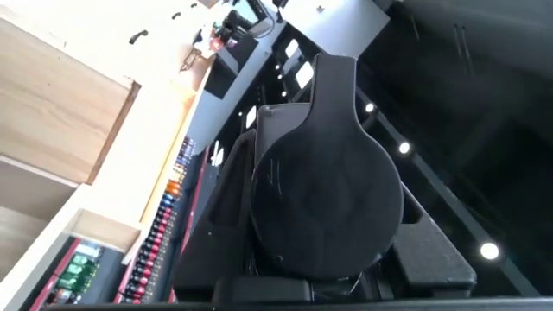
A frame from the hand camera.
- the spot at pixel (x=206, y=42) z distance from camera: 60.0 inches
